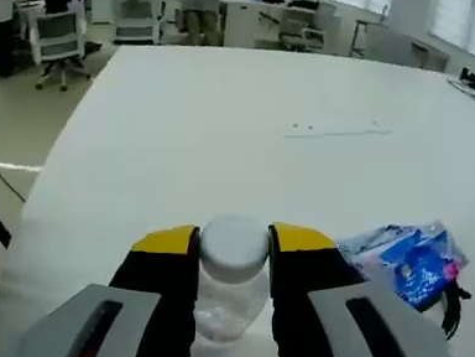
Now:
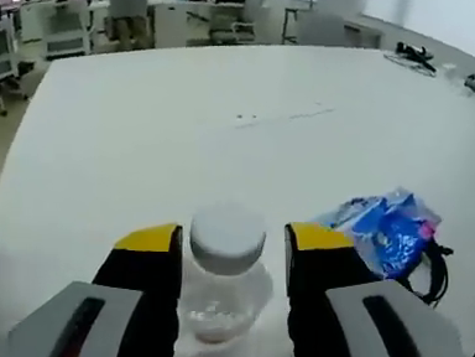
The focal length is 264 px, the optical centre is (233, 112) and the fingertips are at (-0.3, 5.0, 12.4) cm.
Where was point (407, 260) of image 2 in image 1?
[424, 297]
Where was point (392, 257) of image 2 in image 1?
[411, 291]
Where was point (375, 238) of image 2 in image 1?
[399, 269]
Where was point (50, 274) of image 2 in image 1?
[81, 248]
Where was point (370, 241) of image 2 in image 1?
[393, 270]
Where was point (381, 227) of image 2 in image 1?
[408, 259]
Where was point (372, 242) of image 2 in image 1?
[395, 272]
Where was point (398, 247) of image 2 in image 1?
[419, 282]
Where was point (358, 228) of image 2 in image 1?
[385, 256]
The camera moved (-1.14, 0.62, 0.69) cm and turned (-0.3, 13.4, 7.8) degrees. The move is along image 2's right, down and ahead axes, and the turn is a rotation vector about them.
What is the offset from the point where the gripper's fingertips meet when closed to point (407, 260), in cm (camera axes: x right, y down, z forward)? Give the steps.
In image 1: (424, 297)
Lens distortion: too large to triangulate
Depth by eye ~ 21.5 cm
Right of the camera ~ 19.7 cm
Down from the camera ~ 16.8 cm
From the fingertips = (right, down, depth) - fingertips = (19.7, 16.8, 21.5) - (-0.3, 5.0, 12.4) = (20.0, 11.8, 9.1) cm
Between the fingers? no
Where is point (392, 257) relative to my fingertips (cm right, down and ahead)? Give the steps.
In image 1: (411, 291)
Lens distortion: too large to triangulate
Depth by eye ~ 22.3 cm
Right of the camera ~ 17.8 cm
Down from the camera ~ 16.2 cm
From the fingertips = (right, down, depth) - fingertips = (17.8, 16.2, 22.3) - (-0.3, 5.0, 12.4) = (18.1, 11.2, 9.9) cm
Between the fingers? no
